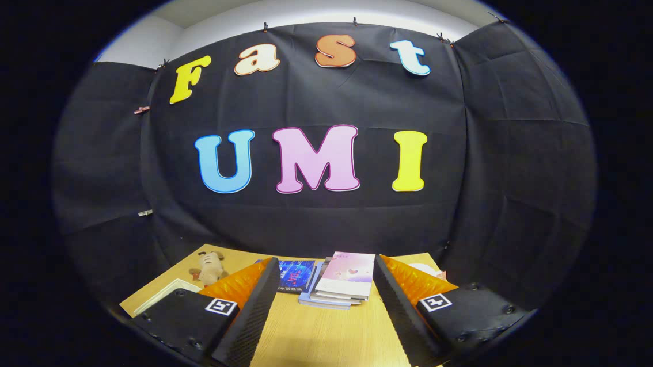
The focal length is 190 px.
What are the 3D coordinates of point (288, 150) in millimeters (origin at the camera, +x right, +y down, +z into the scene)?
(-166, -162, 799)

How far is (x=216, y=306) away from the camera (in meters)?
0.059

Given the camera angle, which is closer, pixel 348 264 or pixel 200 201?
pixel 348 264

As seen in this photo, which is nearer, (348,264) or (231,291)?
(231,291)

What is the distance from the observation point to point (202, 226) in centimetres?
91.5

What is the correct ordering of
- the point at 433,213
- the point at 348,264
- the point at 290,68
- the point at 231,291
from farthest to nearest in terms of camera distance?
1. the point at 433,213
2. the point at 290,68
3. the point at 348,264
4. the point at 231,291

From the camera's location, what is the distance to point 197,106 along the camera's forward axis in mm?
777

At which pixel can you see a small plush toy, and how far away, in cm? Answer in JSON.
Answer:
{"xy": [209, 267], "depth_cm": 58.6}

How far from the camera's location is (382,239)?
860 mm

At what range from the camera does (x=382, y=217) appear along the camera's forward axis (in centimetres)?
84.0

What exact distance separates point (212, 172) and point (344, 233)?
74.1 centimetres

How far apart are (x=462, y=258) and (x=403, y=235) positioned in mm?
416

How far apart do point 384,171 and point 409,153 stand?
0.153m

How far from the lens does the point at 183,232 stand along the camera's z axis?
0.903m

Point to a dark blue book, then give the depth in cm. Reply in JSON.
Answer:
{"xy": [296, 274], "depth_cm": 58.2}

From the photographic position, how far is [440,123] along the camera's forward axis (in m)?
0.754

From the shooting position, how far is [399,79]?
2.382ft

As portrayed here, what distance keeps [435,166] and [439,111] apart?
1.046 feet

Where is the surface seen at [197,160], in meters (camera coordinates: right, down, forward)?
(-0.678, -0.141, 0.825)

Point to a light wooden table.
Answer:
(322, 343)
